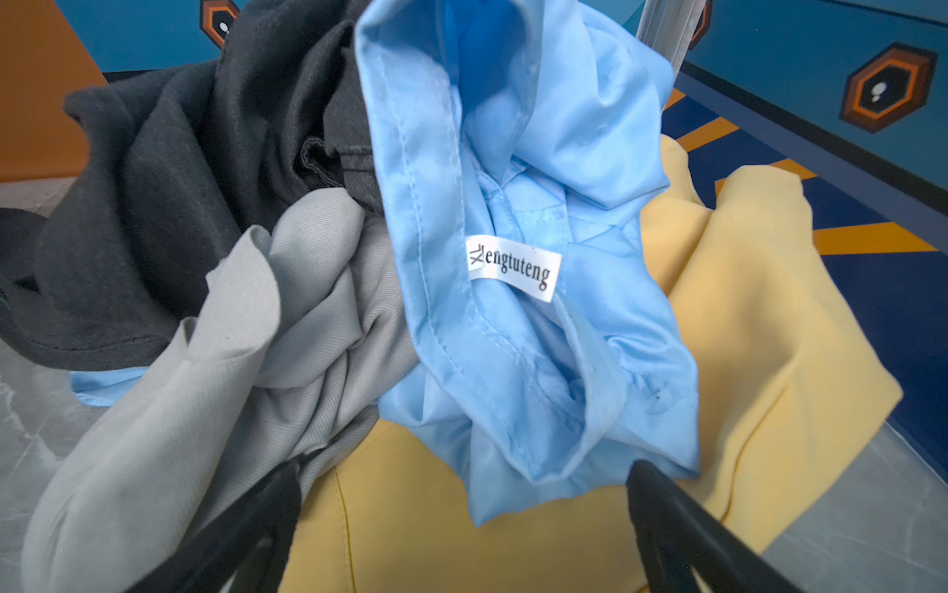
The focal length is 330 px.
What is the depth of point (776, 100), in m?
0.28
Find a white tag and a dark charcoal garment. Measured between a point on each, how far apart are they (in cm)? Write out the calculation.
White tag: pixel (505, 260), depth ~ 12.2 cm
Dark charcoal garment: pixel (218, 139), depth ~ 14.3 cm
Gap across the image ~ 13.0 cm
Depth gap = 14.3 - 12.2 = 2.1 cm
Total distance = sqrt(gap across the image**2 + depth gap**2) = sqrt(13.0**2 + 2.1**2) = 13.2 cm
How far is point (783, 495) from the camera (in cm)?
11.7
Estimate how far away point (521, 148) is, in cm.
15.5
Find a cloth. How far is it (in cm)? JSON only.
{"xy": [281, 353], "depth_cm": 11.6}
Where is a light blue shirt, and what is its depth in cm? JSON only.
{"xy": [515, 93], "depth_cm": 12.1}
